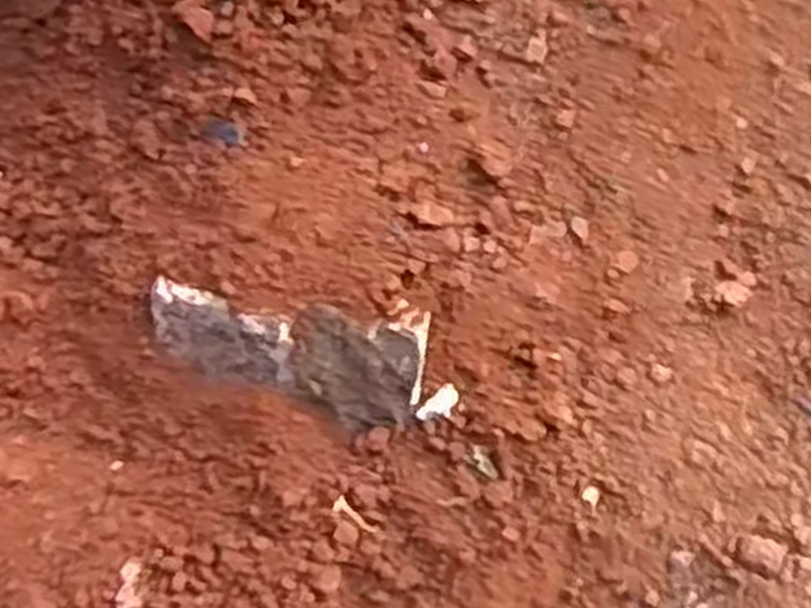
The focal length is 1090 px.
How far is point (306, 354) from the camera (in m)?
1.459
